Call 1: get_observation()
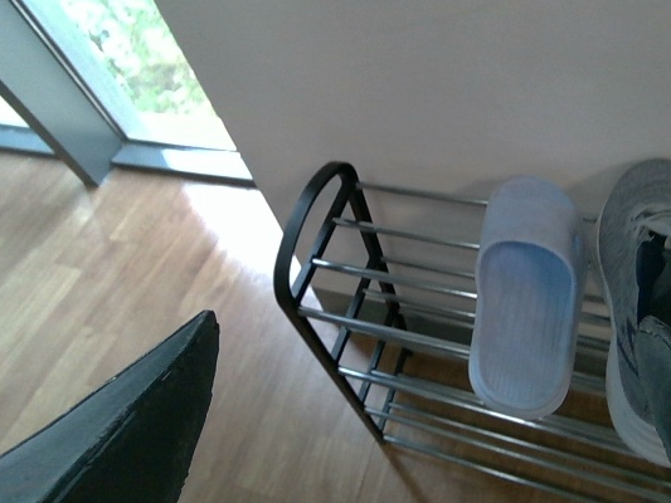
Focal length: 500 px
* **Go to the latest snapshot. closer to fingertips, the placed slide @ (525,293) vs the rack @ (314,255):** placed slide
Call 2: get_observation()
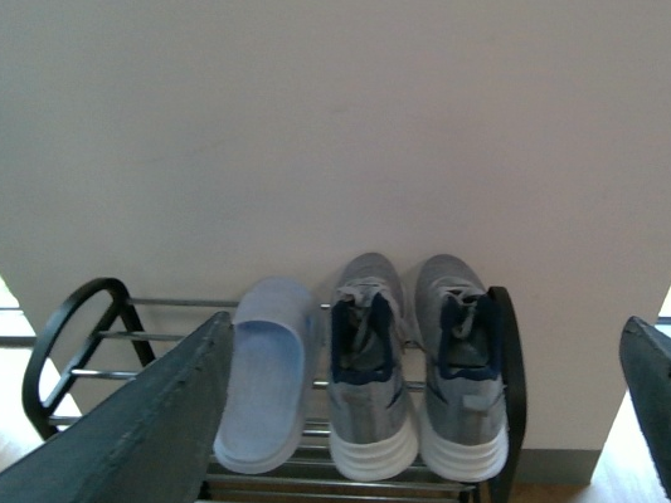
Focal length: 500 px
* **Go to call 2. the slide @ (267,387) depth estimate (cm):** 49.4
